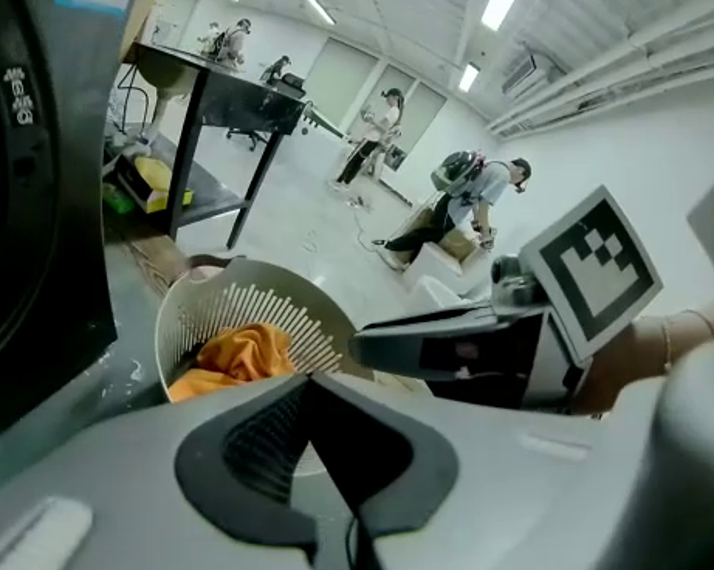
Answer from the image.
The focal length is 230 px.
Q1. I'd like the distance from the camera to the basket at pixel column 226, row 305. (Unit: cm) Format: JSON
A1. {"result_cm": 43.2}

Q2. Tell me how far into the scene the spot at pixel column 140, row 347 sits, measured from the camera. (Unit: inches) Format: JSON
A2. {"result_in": 15.6}

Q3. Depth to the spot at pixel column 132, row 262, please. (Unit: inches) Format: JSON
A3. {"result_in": 19.3}

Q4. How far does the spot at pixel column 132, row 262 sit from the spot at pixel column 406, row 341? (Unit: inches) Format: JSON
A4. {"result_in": 30.3}

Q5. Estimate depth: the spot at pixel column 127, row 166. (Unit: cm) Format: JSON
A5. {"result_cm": 50.1}

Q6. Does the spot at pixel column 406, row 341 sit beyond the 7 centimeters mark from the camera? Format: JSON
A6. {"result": true}

